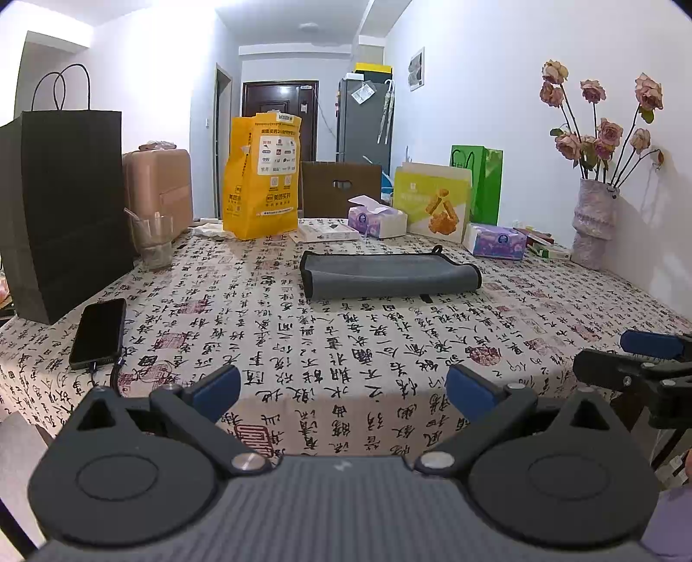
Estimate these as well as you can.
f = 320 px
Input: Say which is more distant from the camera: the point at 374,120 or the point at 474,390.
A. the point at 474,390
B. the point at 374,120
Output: B
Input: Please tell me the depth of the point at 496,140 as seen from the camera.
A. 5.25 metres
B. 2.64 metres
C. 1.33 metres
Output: C
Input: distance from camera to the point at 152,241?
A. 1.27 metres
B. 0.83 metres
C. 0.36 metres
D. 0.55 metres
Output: D
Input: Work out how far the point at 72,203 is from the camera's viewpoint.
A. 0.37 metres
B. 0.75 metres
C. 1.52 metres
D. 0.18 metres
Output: A
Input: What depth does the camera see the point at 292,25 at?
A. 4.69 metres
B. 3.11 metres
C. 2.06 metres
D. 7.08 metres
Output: B
